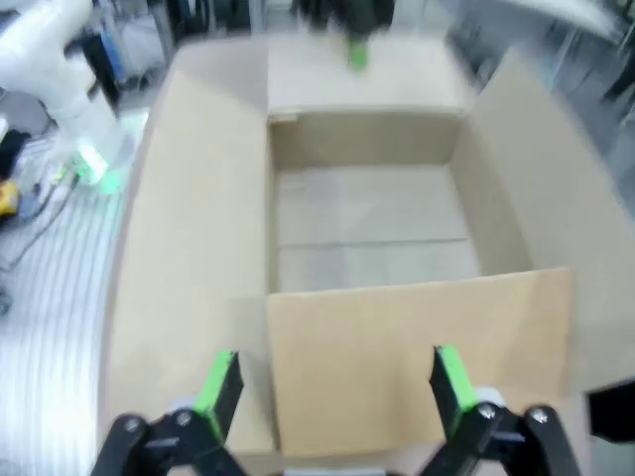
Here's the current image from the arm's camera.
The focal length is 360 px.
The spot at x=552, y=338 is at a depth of 277 millimetres.
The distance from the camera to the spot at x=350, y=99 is 511 millimetres.
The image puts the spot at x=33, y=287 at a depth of 597 millimetres.
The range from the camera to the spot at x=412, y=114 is 502 millimetres.
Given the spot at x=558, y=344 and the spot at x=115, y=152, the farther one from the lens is the spot at x=115, y=152.
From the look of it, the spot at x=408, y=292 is 270 millimetres from the camera.
